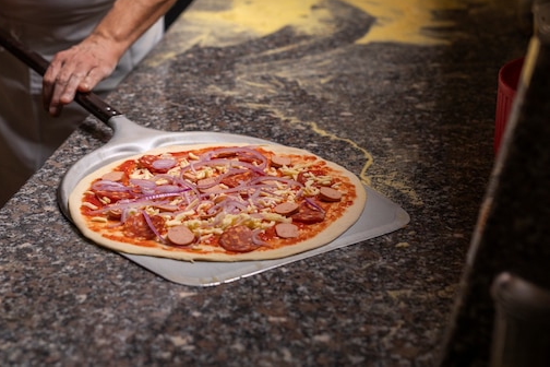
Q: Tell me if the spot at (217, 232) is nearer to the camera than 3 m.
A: Yes
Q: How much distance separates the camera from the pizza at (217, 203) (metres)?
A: Somewhere near 1.462 m.
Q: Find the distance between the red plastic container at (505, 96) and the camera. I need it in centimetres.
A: About 146.1 cm from the camera.
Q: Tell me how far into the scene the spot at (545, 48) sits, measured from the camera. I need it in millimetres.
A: 1144 mm or so.
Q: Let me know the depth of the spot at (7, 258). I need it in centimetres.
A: Around 138.1 cm.
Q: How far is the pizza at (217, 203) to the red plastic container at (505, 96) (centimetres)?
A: Estimated: 35.8 cm.
